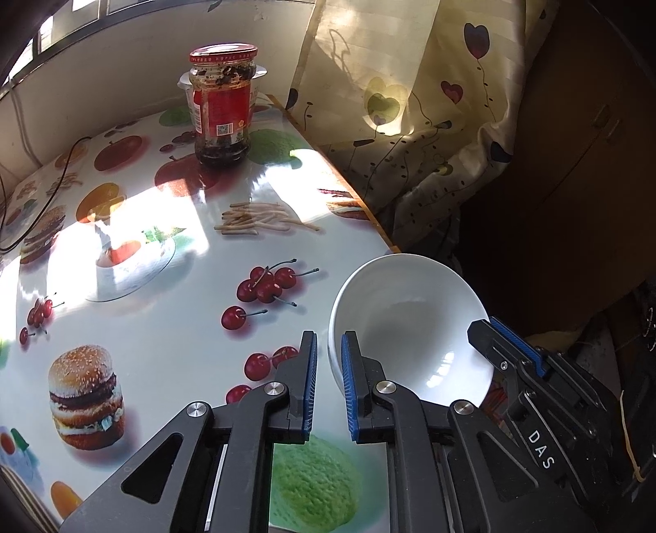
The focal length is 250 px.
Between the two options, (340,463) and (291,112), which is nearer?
(340,463)

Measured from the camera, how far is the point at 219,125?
19.7 centimetres

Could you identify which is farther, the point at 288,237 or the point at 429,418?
the point at 288,237

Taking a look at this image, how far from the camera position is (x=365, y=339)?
0.487ft

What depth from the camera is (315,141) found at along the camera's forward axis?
0.38m

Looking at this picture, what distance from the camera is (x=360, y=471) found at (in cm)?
13.4

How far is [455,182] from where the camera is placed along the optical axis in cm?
36.0

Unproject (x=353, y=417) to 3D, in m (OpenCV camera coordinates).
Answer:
(0.009, 0.044, 0.069)

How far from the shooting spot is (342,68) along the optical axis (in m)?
0.28

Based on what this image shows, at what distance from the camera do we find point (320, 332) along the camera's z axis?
0.589 ft

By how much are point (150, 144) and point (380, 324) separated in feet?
1.17

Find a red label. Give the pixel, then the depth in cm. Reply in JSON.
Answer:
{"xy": [223, 107], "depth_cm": 18.2}

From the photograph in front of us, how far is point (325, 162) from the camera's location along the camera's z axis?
282 millimetres

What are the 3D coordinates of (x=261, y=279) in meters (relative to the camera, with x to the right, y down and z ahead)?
(-0.049, 0.003, 0.189)

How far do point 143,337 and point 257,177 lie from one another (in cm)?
18.8

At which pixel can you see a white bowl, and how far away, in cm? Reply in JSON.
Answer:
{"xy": [410, 328], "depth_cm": 15.6}

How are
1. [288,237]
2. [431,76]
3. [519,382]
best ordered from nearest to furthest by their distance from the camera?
[519,382] < [288,237] < [431,76]

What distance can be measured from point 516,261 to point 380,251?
711 mm

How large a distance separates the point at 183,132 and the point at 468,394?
1.385 ft

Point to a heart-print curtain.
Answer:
(410, 102)
